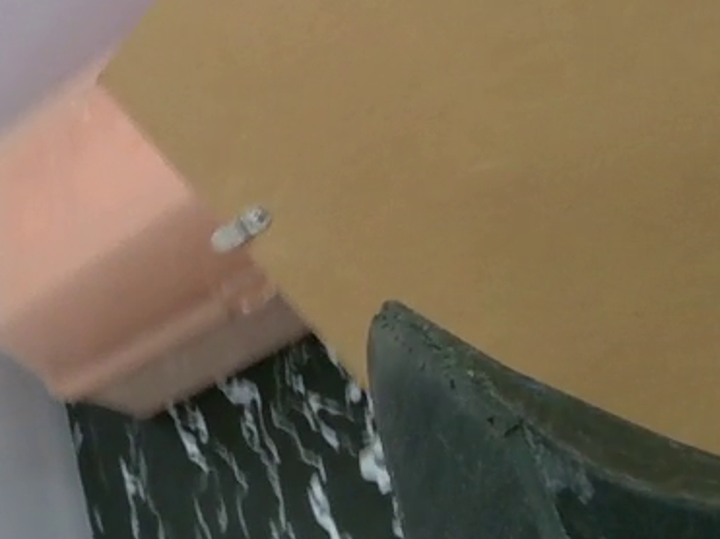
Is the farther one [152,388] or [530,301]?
[152,388]

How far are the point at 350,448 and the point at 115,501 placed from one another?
0.22m

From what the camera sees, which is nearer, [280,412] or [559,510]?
[559,510]

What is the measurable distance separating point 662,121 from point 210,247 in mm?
385

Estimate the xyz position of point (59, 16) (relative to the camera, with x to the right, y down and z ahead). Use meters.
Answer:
(-0.252, -0.214, 0.665)

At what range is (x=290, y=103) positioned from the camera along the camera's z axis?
260 millimetres

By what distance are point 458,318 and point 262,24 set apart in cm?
10.8

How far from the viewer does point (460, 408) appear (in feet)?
0.35

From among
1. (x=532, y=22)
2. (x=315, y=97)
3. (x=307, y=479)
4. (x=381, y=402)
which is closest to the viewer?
(x=381, y=402)

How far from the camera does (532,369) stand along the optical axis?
0.877ft

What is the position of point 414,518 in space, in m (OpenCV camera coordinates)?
(0.007, 0.035, 0.127)

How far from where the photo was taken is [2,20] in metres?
0.64

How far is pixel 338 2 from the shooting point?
244 mm

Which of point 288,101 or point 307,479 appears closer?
point 288,101

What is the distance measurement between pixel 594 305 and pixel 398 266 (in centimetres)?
5.6

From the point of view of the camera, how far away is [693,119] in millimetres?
230

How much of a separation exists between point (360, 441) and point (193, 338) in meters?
0.14

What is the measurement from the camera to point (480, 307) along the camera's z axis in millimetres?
266

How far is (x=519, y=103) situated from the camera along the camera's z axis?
241 millimetres

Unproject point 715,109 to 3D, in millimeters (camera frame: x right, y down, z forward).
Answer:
(86, -40, 228)

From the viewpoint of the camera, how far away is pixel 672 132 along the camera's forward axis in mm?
233

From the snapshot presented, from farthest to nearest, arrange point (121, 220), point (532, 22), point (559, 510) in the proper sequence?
point (121, 220)
point (532, 22)
point (559, 510)
